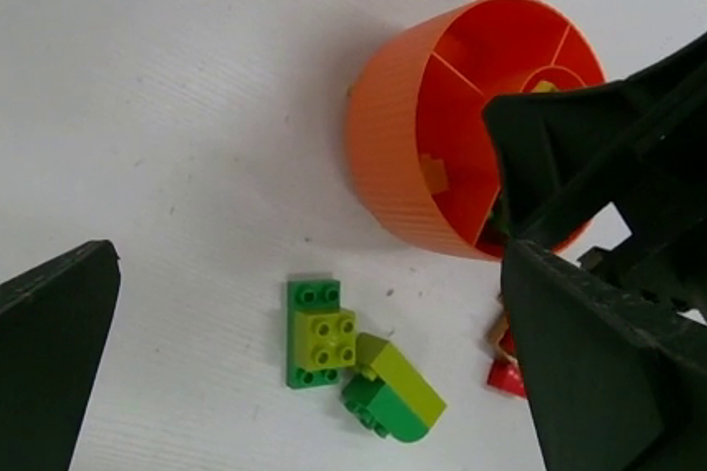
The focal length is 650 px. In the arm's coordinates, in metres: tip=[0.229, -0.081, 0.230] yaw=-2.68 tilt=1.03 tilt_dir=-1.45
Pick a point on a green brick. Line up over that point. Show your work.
Green brick: at (319, 331)
Where the gripper would land: (119, 236)
Gap right in the picture ≈ 0.107 m
Gap up in the picture ≈ -0.055 m
Picture right, in the arm's axes = (cos(yaw), sin(yaw)) = (cos(-2.68), sin(-2.68)) = (-0.895, -0.445)
Picture up, in the arm's axes = (-sin(yaw), cos(yaw)) = (0.445, -0.895)
Move = gap right × picture right + gap up × picture up = 0.107 × (-0.895, -0.445) + (-0.055) × (0.445, -0.895) = (-0.120, 0.002) m
Goal = tip + move = (0.229, -0.081) + (-0.120, 0.002) = (0.109, -0.079) m
Length of the move = √((-0.120)² + 0.002²) = 0.120 m
Lined up already (within 0.02 m)? 0.120 ≥ 0.02, so no
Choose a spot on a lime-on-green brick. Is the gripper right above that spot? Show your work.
Lime-on-green brick: at (379, 407)
Where the gripper would land: (119, 236)
Gap right in the picture ≈ 0.146 m
Gap up in the picture ≈ -0.104 m
Picture right, in the arm's axes = (cos(yaw), sin(yaw)) = (cos(-2.68), sin(-2.68)) = (-0.895, -0.445)
Picture up, in the arm's axes = (-sin(yaw), cos(yaw)) = (0.445, -0.895)
Move = gap right × picture right + gap up × picture up = 0.146 × (-0.895, -0.445) + (-0.104) × (0.445, -0.895) = (-0.177, 0.028) m
Goal = tip + move = (0.229, -0.081) + (-0.177, 0.028) = (0.052, -0.053) m
Length of the move = √((-0.177)² + 0.028²) = 0.179 m
Lined up (within 0.02 m)? 0.179 ≥ 0.02, so no
